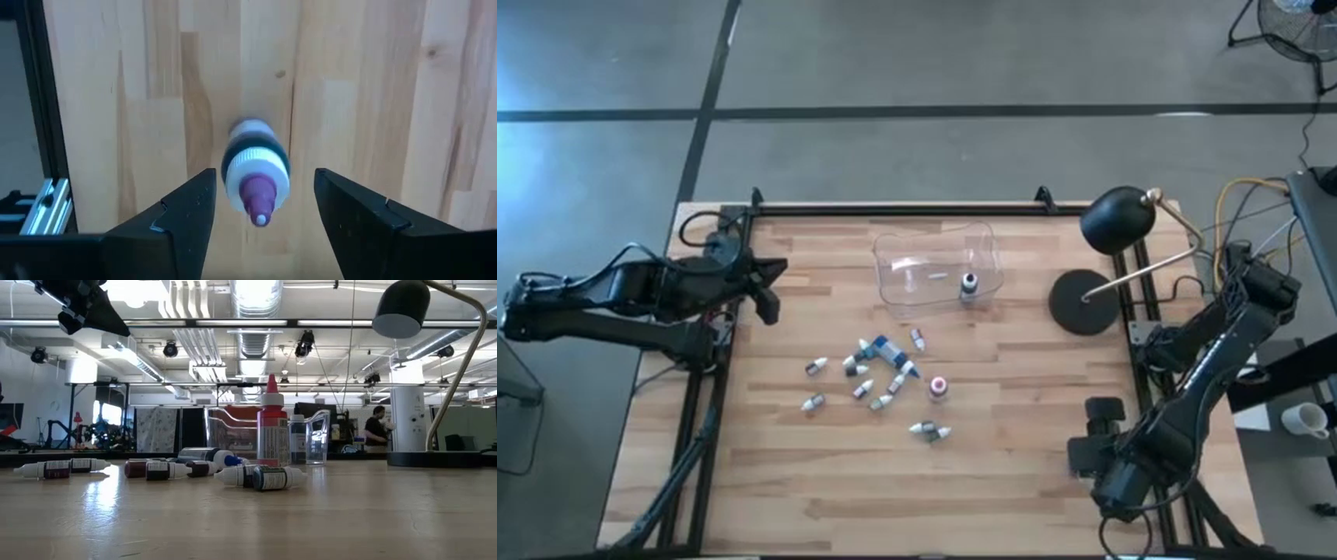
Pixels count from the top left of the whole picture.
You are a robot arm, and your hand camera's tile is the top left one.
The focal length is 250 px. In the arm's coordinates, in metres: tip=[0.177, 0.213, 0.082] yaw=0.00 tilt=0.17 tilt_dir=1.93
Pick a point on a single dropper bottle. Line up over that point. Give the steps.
Single dropper bottle: at (254, 168)
Where the gripper would land: (272, 178)
Offset right in the picture ≈ -0.008 m
Offset up in the picture ≈ 0.005 m
Picture right, in the arm's axes = (cos(yaw), sin(yaw)) = (cos(0.00), sin(0.00)) = (1.000, 0.000)
Picture up, in the arm's axes = (-sin(yaw), cos(yaw)) = (0.000, 1.000)
Move = offset right · picture right + offset up · picture up = -0.008 · (1.000, 0.000) + 0.005 · (0.000, 1.000) = (-0.008, 0.005) m
Target = tip + move = (0.177, 0.213) + (-0.008, 0.005) = (0.169, 0.218) m
Length of the move = √((-0.008)² + 0.005²) = 0.009 m
Lined up before moving (within 0.02 m)? 0.009 < 0.02, so yes
